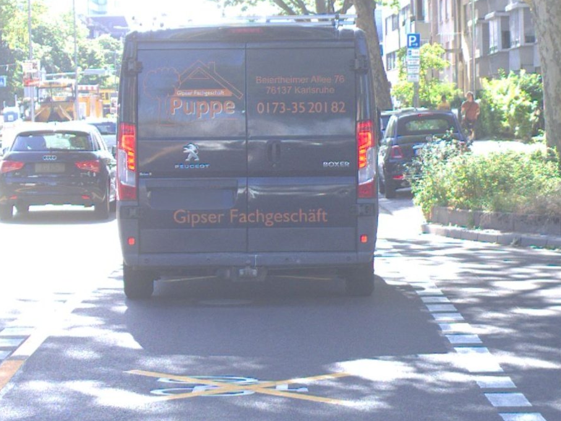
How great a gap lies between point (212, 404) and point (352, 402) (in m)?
0.77

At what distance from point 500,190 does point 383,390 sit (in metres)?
15.6

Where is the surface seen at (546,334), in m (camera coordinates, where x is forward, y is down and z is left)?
(14.37, 0.83, -1.80)

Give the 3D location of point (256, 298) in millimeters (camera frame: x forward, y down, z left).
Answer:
(17004, 699, 194)

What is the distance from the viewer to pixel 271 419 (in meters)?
10.7

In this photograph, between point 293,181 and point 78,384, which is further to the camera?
point 293,181

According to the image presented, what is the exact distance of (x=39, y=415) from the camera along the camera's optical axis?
420 inches

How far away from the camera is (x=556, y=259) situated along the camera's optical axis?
69.9ft

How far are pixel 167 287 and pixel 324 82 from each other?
210cm

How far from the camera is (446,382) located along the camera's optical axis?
12.1 m

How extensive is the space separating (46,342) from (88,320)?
144 centimetres

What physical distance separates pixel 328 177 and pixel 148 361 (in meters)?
3.41

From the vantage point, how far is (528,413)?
1085 cm

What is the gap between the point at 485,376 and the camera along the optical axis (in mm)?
12149

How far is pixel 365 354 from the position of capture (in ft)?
43.8

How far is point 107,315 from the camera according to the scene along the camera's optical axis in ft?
51.9

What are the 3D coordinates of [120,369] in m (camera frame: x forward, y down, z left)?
(12.54, 0.93, 0.94)

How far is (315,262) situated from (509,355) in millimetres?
2841

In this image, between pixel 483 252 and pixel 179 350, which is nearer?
pixel 179 350

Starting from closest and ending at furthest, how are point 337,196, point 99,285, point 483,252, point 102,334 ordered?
point 102,334, point 337,196, point 99,285, point 483,252

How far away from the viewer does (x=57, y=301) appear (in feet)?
55.7

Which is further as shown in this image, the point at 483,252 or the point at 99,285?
the point at 483,252

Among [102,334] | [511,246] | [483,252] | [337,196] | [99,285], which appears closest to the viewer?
[102,334]
